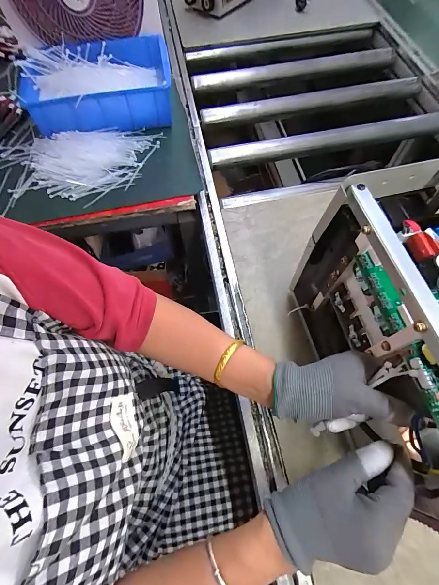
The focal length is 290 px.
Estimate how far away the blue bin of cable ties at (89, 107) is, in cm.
63.1
